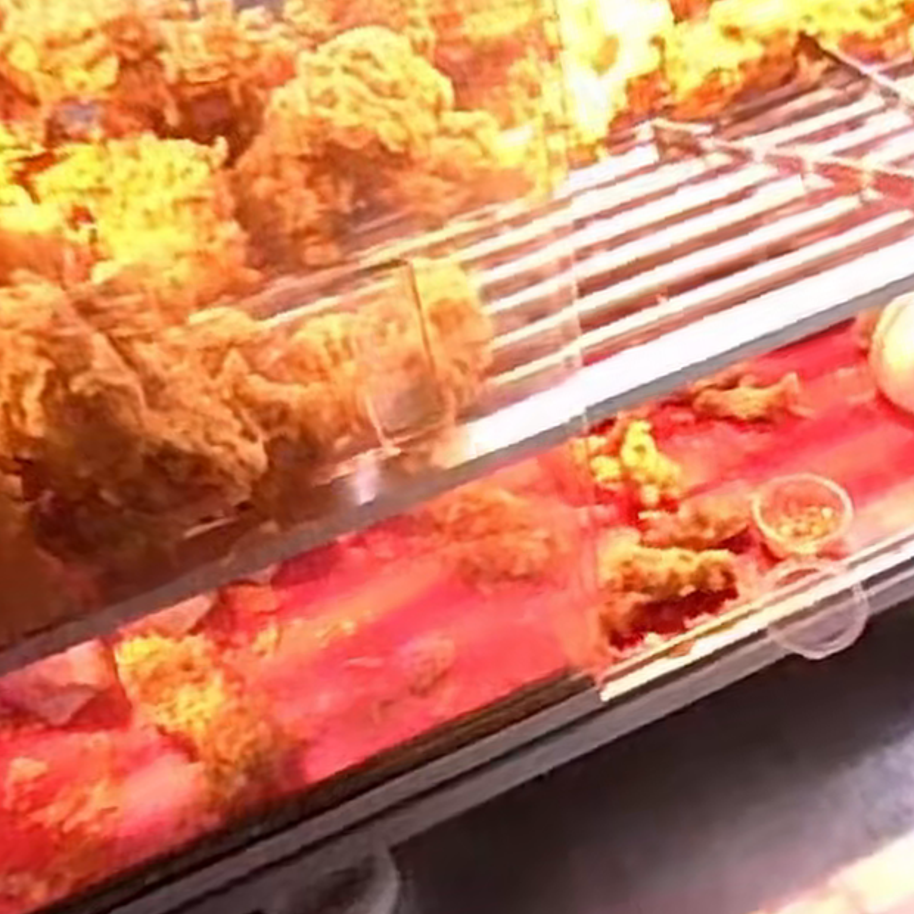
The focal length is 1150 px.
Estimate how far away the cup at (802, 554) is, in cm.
62.8
